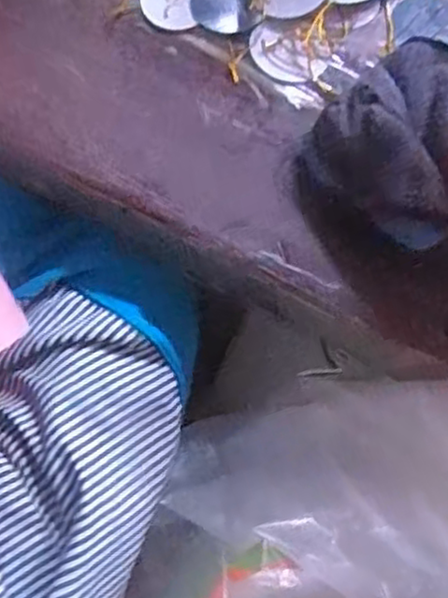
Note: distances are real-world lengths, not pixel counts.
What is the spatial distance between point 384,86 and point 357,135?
3.2cm

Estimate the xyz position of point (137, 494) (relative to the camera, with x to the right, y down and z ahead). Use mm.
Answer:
(-57, 128, 463)

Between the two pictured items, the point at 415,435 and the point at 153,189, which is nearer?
the point at 415,435

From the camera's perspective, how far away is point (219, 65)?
0.484 m

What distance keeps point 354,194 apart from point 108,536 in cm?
26.3

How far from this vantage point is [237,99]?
1.564ft

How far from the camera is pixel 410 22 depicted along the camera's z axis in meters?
0.503

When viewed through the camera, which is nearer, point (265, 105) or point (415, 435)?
point (415, 435)

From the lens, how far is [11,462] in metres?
0.444

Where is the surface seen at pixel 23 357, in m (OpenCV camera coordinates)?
(-0.131, 0.039, 0.462)

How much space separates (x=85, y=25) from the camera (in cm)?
48.5

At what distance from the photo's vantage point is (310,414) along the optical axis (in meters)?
0.457

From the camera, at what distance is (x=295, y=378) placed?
473 mm

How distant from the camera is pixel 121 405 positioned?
0.470 meters

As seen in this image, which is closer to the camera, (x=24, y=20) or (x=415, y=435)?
(x=415, y=435)

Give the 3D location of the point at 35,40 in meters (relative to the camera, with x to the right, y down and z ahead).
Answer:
(-0.127, -0.172, 0.479)

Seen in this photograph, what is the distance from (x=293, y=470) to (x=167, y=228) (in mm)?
170

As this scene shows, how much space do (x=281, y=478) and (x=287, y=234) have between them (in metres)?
0.152

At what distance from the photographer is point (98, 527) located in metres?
0.449

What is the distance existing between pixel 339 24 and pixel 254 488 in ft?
1.029

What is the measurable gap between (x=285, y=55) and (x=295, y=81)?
0.019 m
